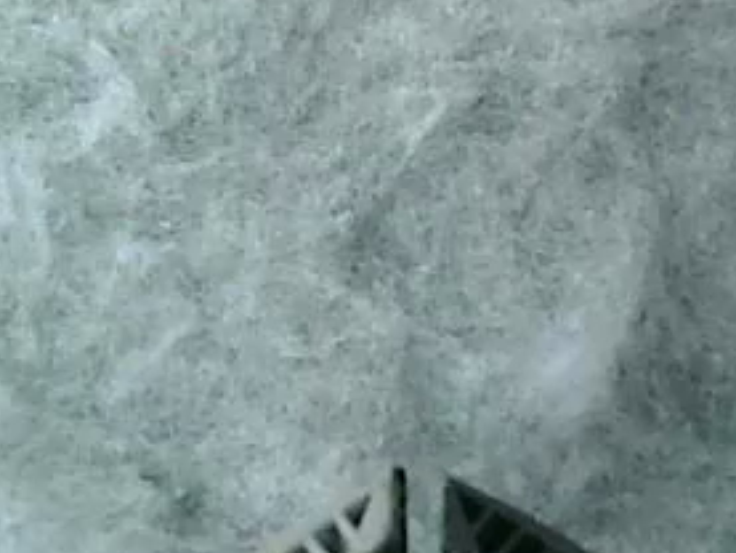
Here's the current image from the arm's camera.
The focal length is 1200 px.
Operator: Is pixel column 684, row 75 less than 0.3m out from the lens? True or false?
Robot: true
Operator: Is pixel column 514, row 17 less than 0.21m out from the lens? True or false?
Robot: true
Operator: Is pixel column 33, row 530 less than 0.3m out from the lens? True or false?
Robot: true
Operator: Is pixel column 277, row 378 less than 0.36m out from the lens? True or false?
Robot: true
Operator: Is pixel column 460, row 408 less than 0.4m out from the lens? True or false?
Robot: true
